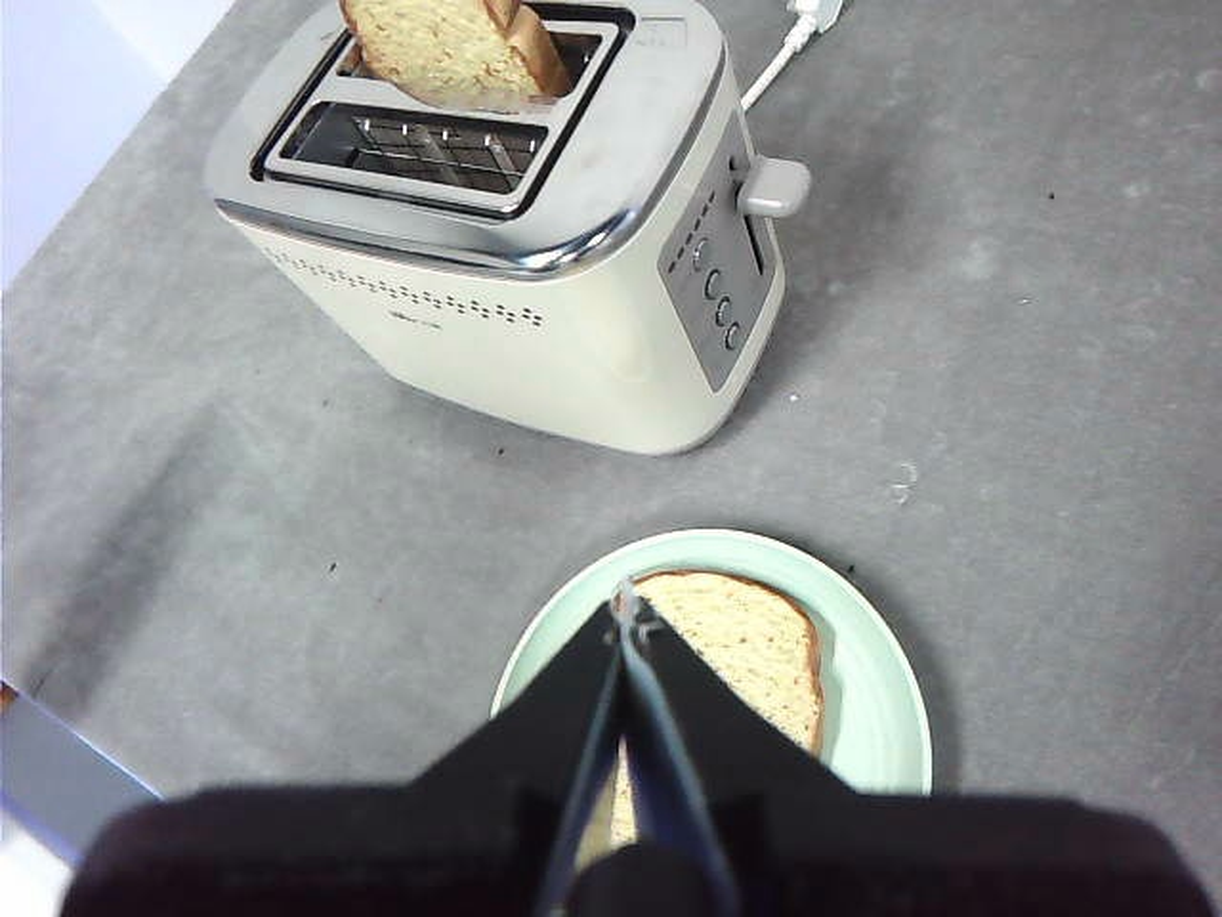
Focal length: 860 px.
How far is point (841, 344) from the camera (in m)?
0.479
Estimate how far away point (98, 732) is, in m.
0.522
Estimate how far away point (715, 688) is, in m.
0.100
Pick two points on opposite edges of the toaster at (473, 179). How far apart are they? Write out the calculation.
True span ~ 28.8 cm
Opposite edges: (228, 118), (780, 256)
Span in the image = sqrt((780 - 228)**2 + (256 - 118)**2) = 569 px
